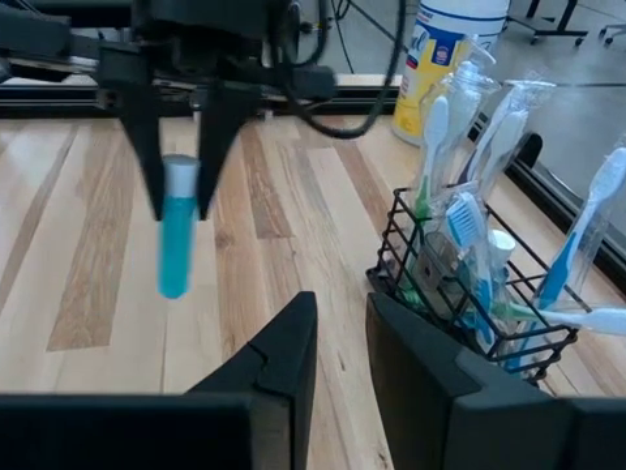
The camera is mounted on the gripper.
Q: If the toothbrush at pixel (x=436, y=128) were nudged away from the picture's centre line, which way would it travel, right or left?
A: right
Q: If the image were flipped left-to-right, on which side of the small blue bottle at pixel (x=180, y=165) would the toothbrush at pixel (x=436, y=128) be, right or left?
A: left
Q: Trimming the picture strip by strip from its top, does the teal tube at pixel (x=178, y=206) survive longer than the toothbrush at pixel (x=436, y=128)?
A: yes
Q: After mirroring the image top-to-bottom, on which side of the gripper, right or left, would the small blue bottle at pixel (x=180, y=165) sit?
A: left
